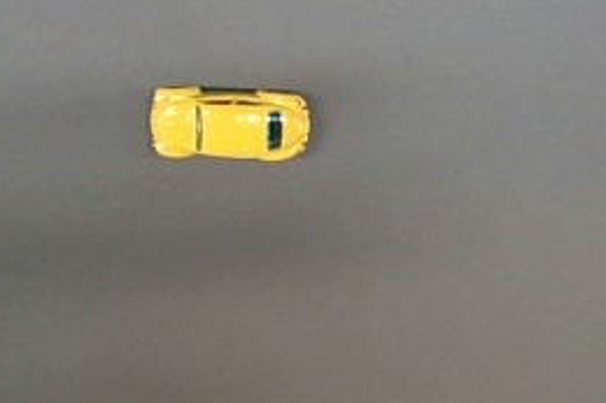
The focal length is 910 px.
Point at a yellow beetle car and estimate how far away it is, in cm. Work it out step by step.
Location: (220, 122)
Opposite edges: (149, 120), (308, 127)
Span in the image = √((308 − 149)² + (127 − 120)²) = 159 px
True span ≈ 10.3 cm
Distance from the camera = focal length × true span ÷ span in the image = 910 × 10.3 ÷ 159 = 58.9 cm
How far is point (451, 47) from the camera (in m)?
0.603
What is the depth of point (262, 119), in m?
0.581
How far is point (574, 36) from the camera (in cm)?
59.8
